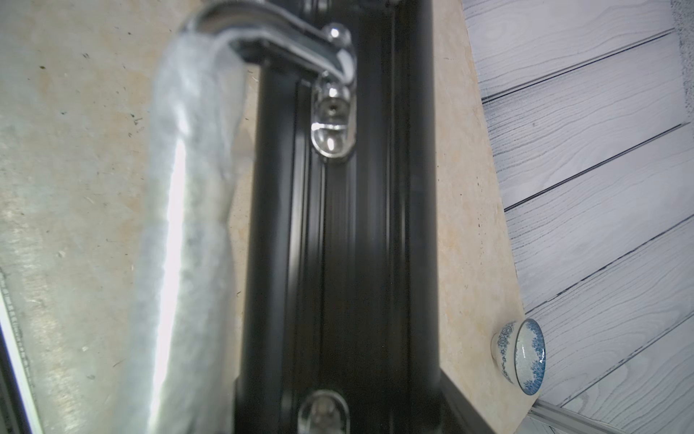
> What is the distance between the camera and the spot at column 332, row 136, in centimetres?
Looks like 6.9 cm.
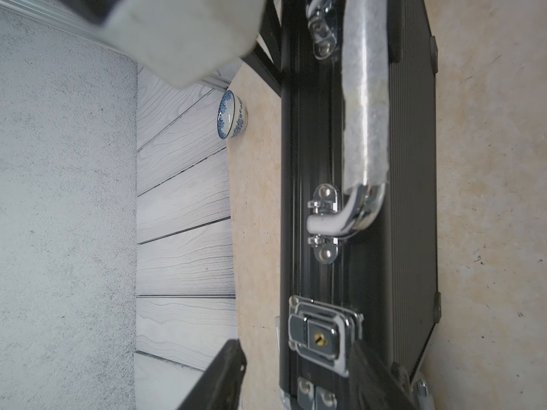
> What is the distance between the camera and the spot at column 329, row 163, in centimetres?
Looks like 10.6 cm.
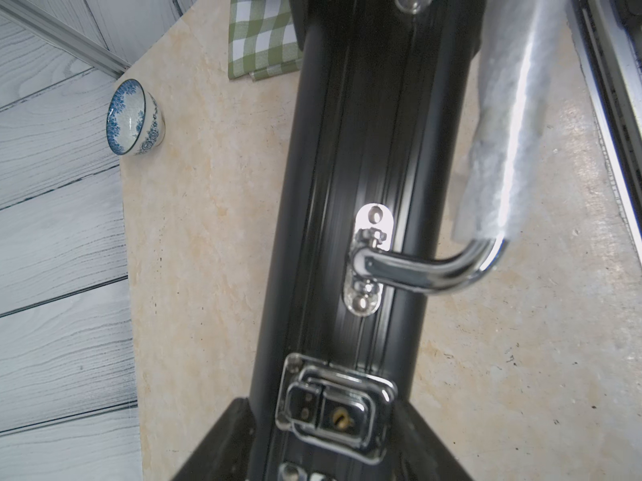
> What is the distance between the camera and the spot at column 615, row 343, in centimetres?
Looks like 21.4 cm.
